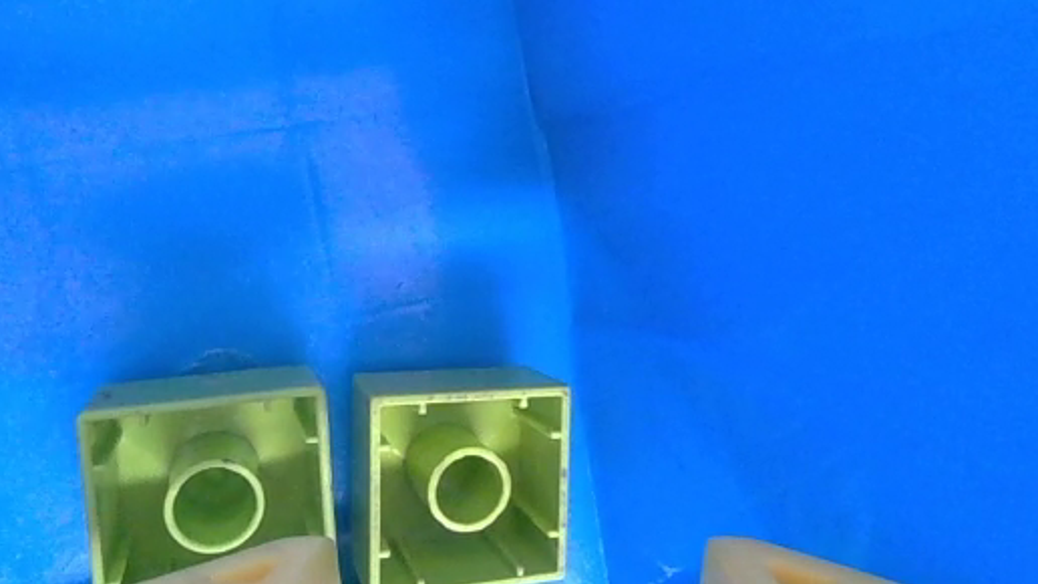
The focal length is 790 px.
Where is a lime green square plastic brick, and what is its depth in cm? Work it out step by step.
Pixel: (206, 468)
Opposite edges: (86, 490), (328, 466)
Size in pixels = sqrt((328 - 86)**2 + (490 - 466)**2) = 243 px
Physical size ~ 3.0 cm
Depth = focal length * physical size / size in pixels = 790 * 3.0 / 243 = 9.8 cm
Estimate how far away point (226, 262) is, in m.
0.126
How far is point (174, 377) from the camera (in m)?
0.122
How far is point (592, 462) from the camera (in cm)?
14.8
